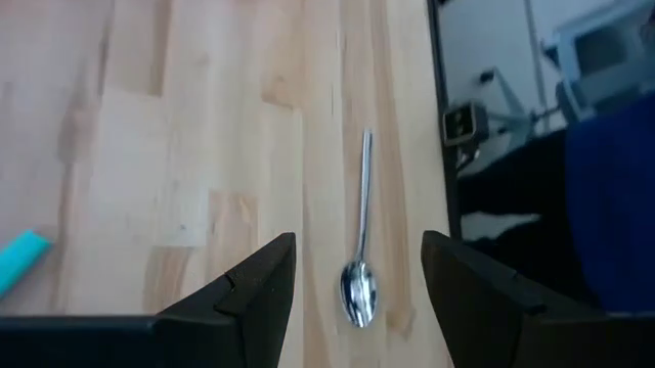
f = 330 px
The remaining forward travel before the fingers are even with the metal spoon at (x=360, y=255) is 19.5cm.
